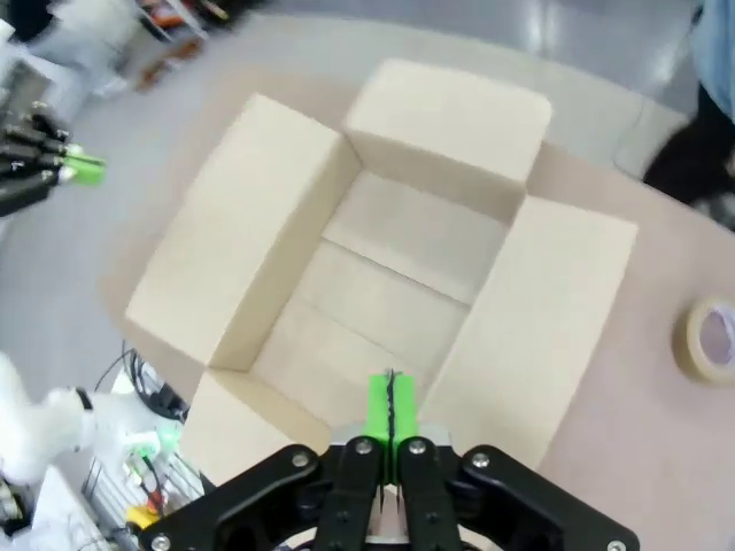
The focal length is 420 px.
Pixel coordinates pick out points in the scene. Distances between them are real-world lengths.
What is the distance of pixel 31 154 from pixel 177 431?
0.646m

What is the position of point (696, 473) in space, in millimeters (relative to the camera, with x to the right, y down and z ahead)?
(411, 235, 354)

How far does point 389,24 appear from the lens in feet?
6.323

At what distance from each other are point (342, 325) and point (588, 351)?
1.027 ft

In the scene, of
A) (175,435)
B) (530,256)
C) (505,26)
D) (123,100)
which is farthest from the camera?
(123,100)

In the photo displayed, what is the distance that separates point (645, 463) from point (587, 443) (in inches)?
3.42

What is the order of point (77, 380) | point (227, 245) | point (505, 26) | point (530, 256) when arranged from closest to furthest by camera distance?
point (530, 256) < point (227, 245) < point (505, 26) < point (77, 380)

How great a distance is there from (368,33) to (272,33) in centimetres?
70.1

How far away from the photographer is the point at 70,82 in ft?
8.791

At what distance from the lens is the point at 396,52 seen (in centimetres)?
184.0

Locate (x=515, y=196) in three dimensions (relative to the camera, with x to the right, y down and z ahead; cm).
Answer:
(16.7, -10.2, 44.1)

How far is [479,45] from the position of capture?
1702 millimetres

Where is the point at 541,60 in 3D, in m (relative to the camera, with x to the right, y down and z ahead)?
(0.796, -1.041, 1.575)

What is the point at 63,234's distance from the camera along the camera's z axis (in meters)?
2.319

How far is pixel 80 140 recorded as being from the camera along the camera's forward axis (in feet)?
8.791

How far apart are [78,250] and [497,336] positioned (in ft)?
8.907

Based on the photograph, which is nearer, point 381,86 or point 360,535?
point 360,535

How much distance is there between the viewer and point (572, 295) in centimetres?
36.9

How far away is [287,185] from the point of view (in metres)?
0.505

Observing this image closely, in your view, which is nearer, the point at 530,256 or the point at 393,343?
the point at 530,256

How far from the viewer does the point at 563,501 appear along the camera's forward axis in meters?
0.076

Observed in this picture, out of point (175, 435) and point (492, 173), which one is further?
point (175, 435)

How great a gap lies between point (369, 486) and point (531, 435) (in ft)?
1.029
